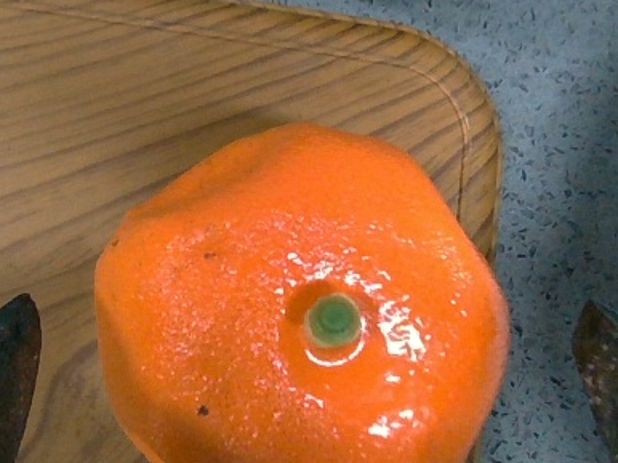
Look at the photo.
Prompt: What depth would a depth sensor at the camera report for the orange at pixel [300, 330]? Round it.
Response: 9 cm

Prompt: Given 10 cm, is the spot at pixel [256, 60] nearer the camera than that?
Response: no

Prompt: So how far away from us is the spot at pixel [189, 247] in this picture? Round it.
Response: 10 cm

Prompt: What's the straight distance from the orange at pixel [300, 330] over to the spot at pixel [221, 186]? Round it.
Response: 3 cm

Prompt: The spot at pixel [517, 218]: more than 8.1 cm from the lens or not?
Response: yes

